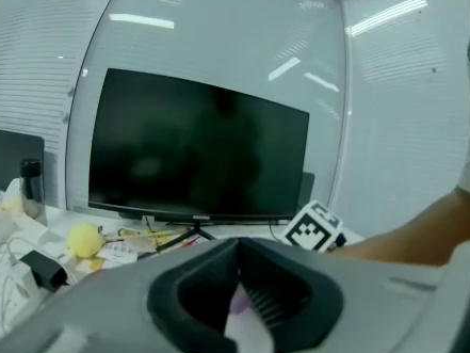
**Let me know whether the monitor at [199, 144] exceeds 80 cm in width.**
No.

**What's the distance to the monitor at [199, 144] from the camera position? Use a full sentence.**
In camera coordinates, the monitor at [199, 144] has a depth of 17 in.

